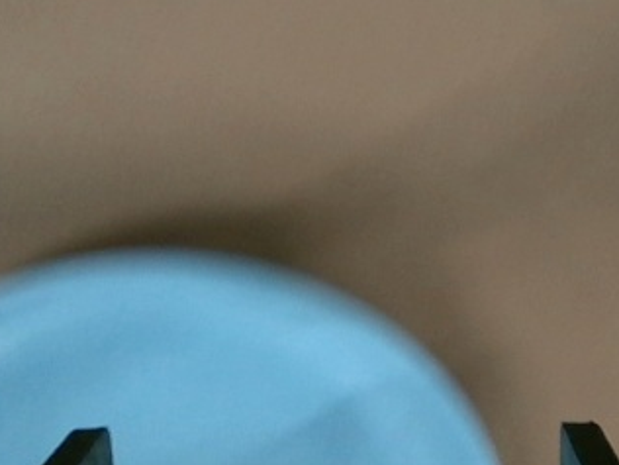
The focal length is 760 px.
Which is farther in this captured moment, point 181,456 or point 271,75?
point 181,456

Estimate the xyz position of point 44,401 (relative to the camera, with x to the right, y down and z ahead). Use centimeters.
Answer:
(-7.6, 4.8, 23.4)

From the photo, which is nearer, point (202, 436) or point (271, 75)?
point (271, 75)

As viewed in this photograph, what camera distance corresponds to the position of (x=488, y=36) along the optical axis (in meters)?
0.205

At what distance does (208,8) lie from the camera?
0.203 m

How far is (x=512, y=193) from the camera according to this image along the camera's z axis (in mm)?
221

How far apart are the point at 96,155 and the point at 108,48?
0.099ft

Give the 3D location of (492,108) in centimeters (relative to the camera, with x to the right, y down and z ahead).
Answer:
(5.3, -3.5, 21.2)

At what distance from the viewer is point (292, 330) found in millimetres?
220

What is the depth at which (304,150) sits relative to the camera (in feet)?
0.709

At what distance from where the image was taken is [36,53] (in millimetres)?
208

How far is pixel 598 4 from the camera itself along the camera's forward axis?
0.202m

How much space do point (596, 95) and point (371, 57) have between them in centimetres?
6.7

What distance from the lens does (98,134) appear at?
0.215 m

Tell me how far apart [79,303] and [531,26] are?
14.7cm

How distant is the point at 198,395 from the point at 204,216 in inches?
2.09

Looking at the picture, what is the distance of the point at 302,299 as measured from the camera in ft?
0.710

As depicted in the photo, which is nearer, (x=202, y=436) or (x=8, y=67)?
(x=8, y=67)

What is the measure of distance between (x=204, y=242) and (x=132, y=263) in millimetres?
21

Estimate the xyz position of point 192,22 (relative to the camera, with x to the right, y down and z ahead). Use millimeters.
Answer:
(-31, -57, 205)

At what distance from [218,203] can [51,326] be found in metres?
0.057
